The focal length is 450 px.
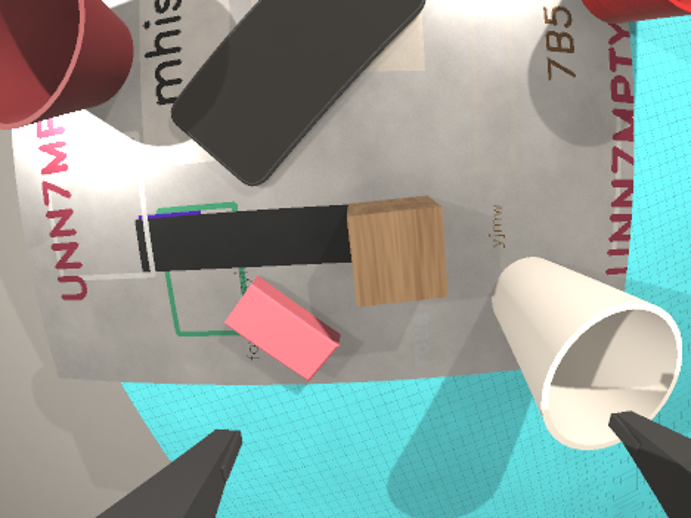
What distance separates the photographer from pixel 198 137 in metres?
0.241

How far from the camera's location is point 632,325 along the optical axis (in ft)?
0.624

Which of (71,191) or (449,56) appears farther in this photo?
(71,191)

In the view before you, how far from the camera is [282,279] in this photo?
0.269 metres

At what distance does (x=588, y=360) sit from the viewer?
219 millimetres

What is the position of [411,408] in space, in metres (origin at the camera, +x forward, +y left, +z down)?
(0.291, -0.044, 0.100)

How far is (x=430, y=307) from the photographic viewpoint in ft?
0.892

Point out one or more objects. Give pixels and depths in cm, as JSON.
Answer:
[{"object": "block", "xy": [282, 329], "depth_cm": 25.7}, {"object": "cup", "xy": [597, 362], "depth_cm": 21.3}, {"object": "cube", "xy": [397, 250], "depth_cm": 21.6}, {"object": "phone", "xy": [285, 74], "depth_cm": 23.1}]

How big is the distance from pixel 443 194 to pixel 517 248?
0.058 m

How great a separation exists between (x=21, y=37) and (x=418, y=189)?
258 millimetres

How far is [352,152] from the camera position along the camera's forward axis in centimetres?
24.9

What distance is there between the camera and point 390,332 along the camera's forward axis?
0.277 m

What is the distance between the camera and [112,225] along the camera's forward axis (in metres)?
0.263

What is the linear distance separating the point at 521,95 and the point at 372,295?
5.71 inches

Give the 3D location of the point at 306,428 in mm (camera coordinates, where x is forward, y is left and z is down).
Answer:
(297, 28, 117)

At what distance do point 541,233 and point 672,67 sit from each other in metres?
0.153
